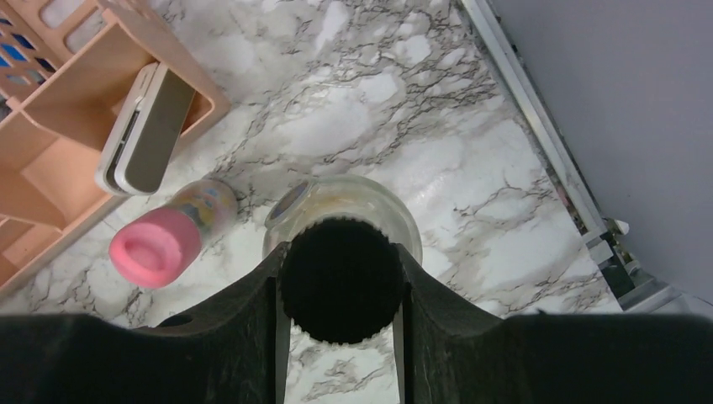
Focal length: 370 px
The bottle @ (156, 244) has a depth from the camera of eight inches.
